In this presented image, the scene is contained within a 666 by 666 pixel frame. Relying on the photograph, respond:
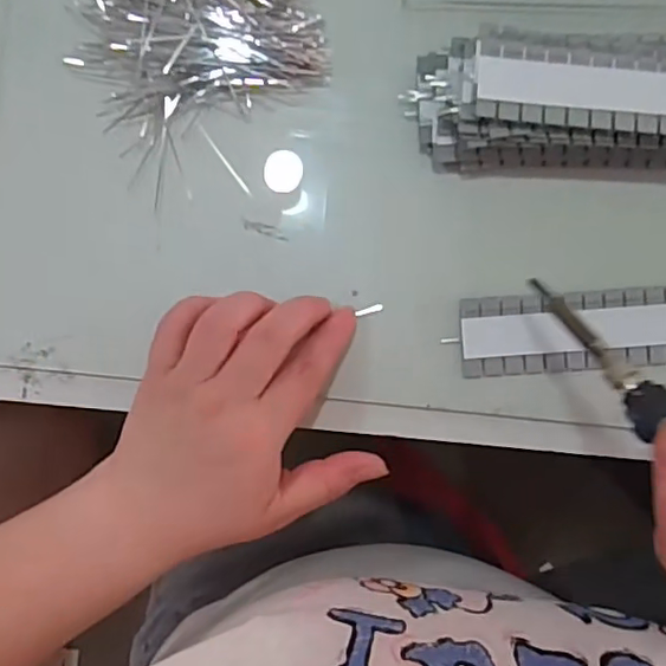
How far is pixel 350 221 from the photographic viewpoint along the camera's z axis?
0.356 m

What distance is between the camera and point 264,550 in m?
0.493

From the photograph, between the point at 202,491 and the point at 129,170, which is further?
the point at 129,170

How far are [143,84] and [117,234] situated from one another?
77 millimetres

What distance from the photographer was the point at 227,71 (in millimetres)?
356

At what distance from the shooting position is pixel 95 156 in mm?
353

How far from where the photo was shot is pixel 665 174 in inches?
14.27

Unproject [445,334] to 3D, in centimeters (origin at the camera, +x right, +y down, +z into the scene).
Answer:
(5.8, 0.2, 35.4)

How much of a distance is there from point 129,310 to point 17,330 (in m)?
0.058

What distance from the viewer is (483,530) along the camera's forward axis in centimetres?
95.5

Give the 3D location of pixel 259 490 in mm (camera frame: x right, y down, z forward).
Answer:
(-35, 74, 314)

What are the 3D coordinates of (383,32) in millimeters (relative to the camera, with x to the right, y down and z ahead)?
(26, -151, 360)

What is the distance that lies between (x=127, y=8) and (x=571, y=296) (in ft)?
0.883

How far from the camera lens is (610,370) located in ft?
0.944

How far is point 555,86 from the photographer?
1.061ft

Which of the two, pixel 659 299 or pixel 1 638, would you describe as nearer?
pixel 1 638

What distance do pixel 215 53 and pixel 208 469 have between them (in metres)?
0.208

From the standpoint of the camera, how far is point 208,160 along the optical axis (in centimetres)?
35.6

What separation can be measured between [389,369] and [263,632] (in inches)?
5.66

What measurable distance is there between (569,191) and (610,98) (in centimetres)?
11.6

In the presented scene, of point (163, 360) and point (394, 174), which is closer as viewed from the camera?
point (163, 360)
